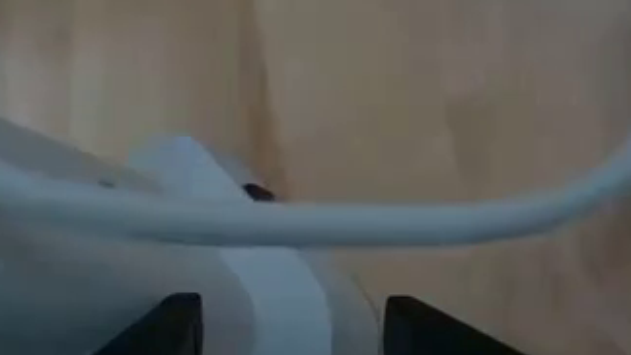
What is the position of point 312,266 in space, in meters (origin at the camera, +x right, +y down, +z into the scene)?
(-0.001, 0.020, 0.140)

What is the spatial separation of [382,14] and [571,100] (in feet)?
0.170

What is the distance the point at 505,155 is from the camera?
13.6 cm

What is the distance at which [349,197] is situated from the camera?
0.153m

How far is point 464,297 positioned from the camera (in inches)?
5.18

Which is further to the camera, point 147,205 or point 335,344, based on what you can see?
point 335,344

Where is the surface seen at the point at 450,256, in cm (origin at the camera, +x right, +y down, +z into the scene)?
(2.8, 1.7, 13.6)

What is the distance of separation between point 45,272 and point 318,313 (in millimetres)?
60

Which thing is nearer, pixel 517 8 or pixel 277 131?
pixel 517 8

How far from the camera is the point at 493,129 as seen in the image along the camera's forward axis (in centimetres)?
13.9

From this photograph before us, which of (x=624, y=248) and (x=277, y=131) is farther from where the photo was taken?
(x=277, y=131)

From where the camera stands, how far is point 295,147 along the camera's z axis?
0.165 metres

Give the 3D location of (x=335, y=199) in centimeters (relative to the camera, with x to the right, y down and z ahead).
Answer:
(0.4, 0.6, 15.5)

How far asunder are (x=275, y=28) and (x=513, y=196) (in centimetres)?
8.4

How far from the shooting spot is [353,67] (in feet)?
0.534

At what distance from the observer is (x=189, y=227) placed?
86 mm

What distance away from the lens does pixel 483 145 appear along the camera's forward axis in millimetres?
139

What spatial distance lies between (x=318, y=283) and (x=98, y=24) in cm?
14.8

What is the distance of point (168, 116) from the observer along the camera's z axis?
0.639ft

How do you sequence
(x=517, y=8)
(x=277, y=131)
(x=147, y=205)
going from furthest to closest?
1. (x=277, y=131)
2. (x=517, y=8)
3. (x=147, y=205)

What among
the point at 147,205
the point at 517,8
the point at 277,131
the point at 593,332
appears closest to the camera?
the point at 147,205

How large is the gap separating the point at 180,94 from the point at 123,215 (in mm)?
117
